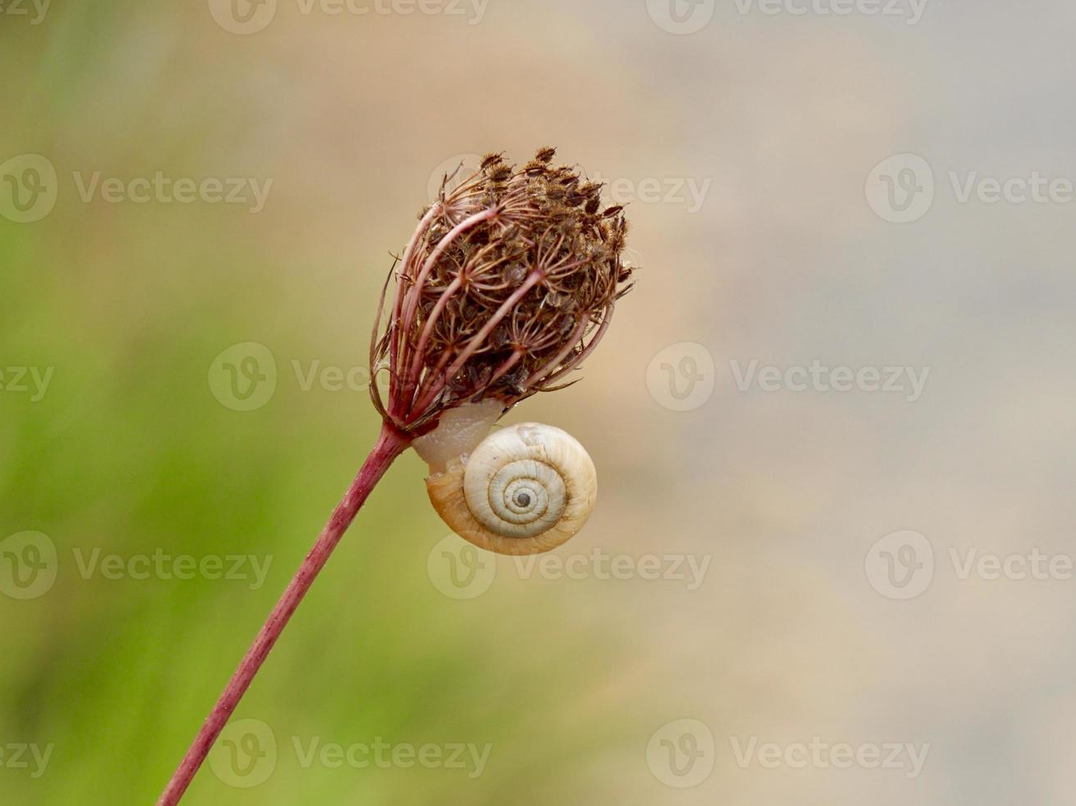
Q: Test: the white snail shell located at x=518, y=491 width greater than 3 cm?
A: no
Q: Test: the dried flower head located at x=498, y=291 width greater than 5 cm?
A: no
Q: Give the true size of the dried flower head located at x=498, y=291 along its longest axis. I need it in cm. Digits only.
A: 3.1
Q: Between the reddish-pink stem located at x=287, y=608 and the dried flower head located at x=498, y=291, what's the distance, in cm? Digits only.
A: 3.6
